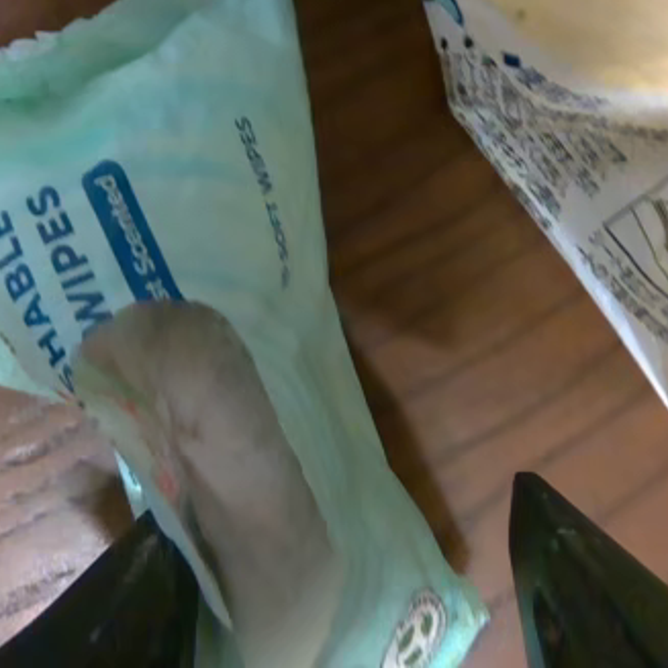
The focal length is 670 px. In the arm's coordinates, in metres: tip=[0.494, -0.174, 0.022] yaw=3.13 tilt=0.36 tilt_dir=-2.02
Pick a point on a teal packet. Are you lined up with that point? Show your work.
Teal packet: at (31, 231)
Spot straight below the gripper: (313, 472)
Error right in the image ≈ -0.040 m
Error up in the image ≈ 0.044 m
Image right, in the arm's axes = (cos(yaw), sin(yaw)) = (cos(3.13), sin(3.13)) = (-1.000, 0.012)
Image up, in the arm's axes = (-sin(yaw), cos(yaw)) = (-0.012, -1.000)
Move = error right * image right + error up * image up = -0.040 * (-1.000, 0.012) + 0.044 * (-0.012, -1.000) = (0.039, -0.044) m
Goal = tip + move = (0.494, -0.174) + (0.039, -0.044) = (0.533, -0.218) m
Distance to move = sqrt(0.039^2 + (-0.044)^2) = 0.059 m
Lined up (within 0.02 m)? 0.059 >= 0.02, so no
